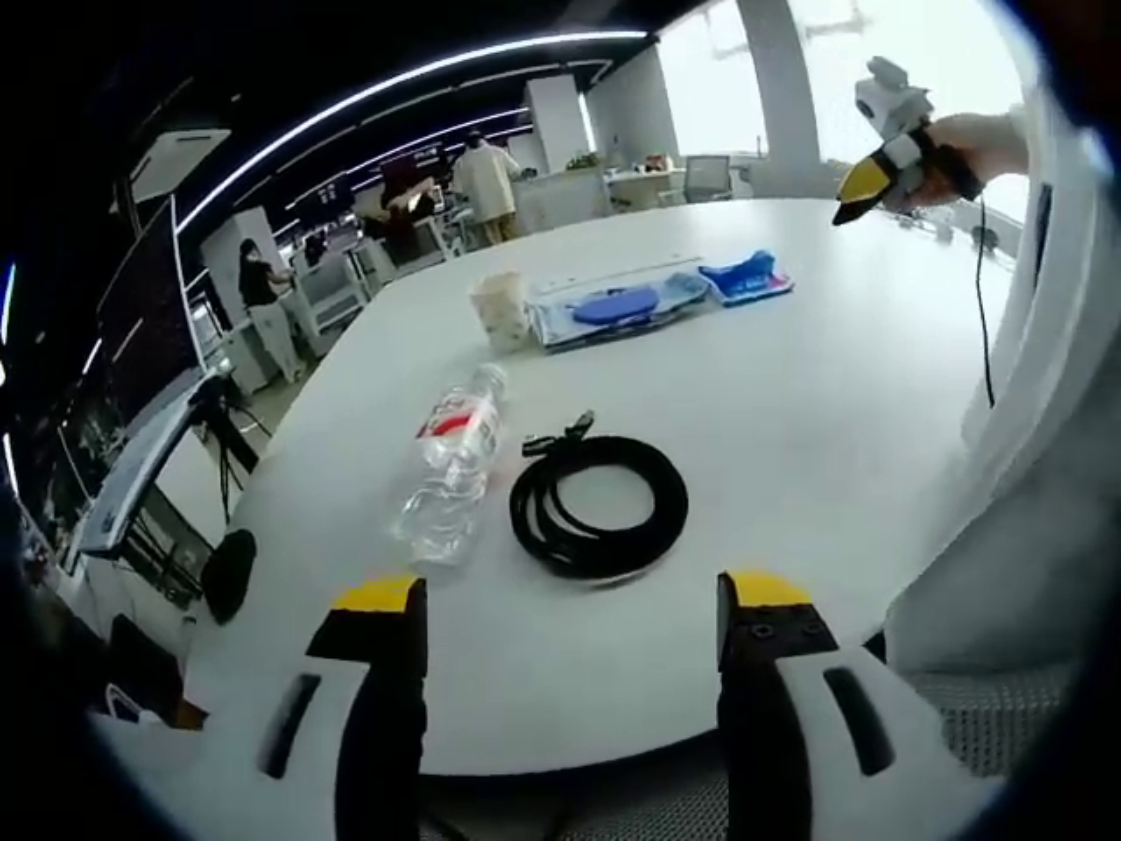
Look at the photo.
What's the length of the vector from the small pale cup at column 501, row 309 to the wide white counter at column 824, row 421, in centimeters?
around 32.9 cm
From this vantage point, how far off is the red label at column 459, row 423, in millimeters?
around 241 mm
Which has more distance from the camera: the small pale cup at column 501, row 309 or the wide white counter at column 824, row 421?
the small pale cup
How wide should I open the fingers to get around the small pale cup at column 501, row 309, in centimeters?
around 5.2 cm
